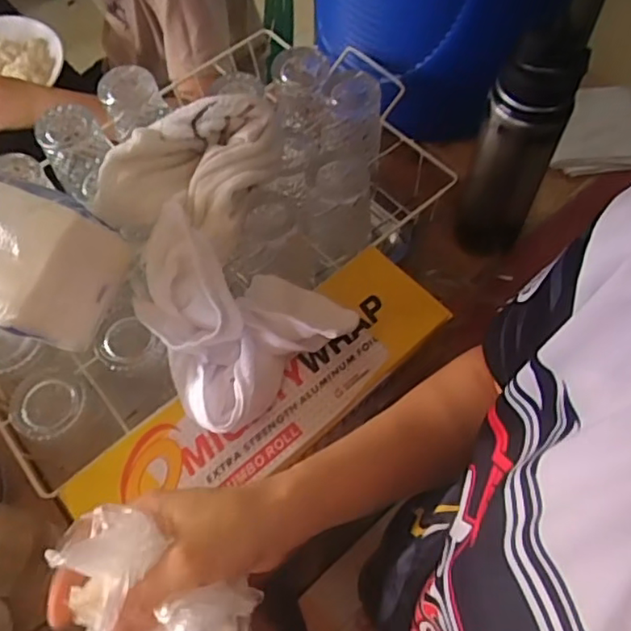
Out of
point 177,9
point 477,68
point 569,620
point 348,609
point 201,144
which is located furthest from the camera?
point 348,609

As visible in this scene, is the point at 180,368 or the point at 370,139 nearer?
the point at 180,368

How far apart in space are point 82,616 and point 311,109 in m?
0.53

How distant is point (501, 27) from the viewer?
28.08 inches

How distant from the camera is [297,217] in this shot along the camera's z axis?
555mm

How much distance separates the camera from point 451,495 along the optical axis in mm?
473

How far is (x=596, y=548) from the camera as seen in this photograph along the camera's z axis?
229 millimetres

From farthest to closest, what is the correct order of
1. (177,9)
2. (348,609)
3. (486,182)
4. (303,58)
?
1. (348,609)
2. (177,9)
3. (303,58)
4. (486,182)

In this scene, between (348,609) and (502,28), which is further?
(348,609)

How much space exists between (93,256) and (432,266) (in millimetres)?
379

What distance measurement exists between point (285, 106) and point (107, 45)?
0.73 m

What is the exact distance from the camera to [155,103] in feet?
2.08

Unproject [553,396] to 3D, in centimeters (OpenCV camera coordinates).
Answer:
(11.1, 3.8, 28.0)

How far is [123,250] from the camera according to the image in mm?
496

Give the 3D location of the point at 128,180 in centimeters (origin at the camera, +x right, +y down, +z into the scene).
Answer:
(-16.2, -11.7, 52.1)

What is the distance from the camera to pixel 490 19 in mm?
703

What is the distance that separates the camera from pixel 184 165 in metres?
0.55

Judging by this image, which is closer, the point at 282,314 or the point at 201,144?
the point at 282,314

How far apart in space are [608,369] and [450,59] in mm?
547

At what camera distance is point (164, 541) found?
331 millimetres

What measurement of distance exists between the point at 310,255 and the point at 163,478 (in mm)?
294

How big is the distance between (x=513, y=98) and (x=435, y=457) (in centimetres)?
31.6

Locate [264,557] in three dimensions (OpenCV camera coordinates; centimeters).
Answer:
(-3.0, 14.0, 34.8)
